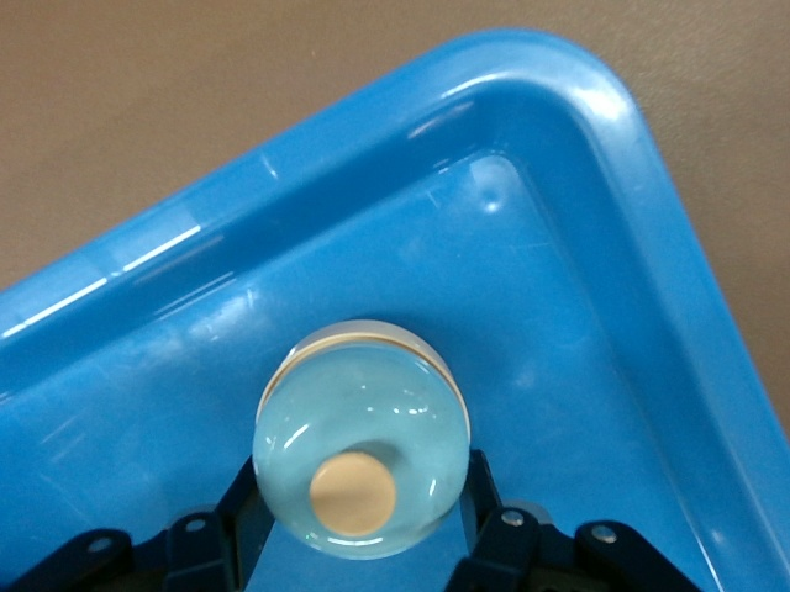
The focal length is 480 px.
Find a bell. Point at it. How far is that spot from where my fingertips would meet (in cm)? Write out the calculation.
Where the fingertips would meet: at (366, 471), depth ~ 16.4 cm
Bell: at (361, 439), depth ~ 10.8 cm
Forward = object depth - fingertip depth = 10.8 - 16.4 = -5.6 cm
Right of the fingertips ~ 0.3 cm
Down from the fingertips ~ -2.8 cm
Straight-line distance = sqrt(forward**2 + right**2 + down**2) = sqrt((-5.6)**2 + 0.3**2 + (-2.8)**2) = 6.3 cm
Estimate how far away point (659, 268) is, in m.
0.118
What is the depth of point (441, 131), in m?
0.123
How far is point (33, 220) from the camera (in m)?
0.164
